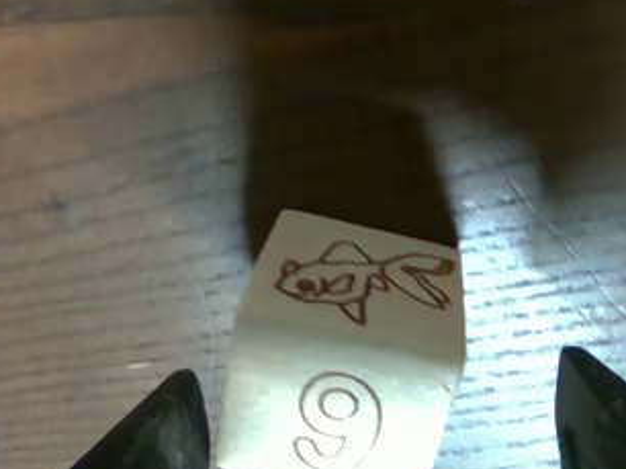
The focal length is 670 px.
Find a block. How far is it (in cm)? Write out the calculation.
Location: (348, 357)
Opposite edges: (235, 335), (454, 387)
Apparent span = √((454 − 235)² + (387 − 335)²) = 225 px
Physical span ≈ 3.1 cm
Depth = focal length × physical span / apparent span = 670 × 3.1 / 225 = 9.2 cm
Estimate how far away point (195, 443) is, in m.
0.090
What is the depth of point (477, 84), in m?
0.099
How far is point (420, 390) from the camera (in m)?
0.091
